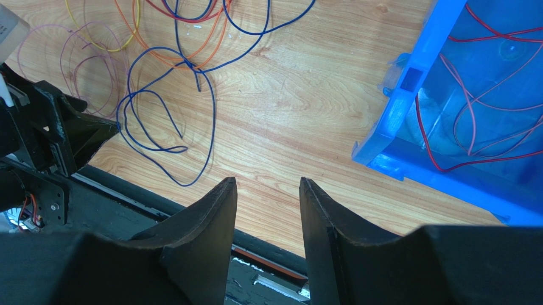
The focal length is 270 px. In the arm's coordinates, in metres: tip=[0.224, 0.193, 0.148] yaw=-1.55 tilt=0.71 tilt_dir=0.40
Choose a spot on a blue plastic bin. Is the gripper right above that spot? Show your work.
Blue plastic bin: at (500, 185)
Spot straight below the gripper: (309, 139)
Gap right in the image ≈ 0.154 m
Gap up in the image ≈ -0.024 m
Image right, in the arm's axes = (cos(yaw), sin(yaw)) = (cos(-1.55), sin(-1.55)) = (0.021, -1.000)
Image up, in the arm's axes = (-sin(yaw), cos(yaw)) = (1.000, 0.021)
Move = gap right × image right + gap up × image up = 0.154 × (0.021, -1.000) + (-0.024) × (1.000, 0.021) = (-0.021, -0.155) m
Goal = tip + move = (0.224, 0.193) + (-0.021, -0.155) = (0.203, 0.038) m
Distance to move = √((-0.021)² + (-0.155)²) = 0.156 m
Lined up (within 0.02 m)? 0.156 ≥ 0.02, so no
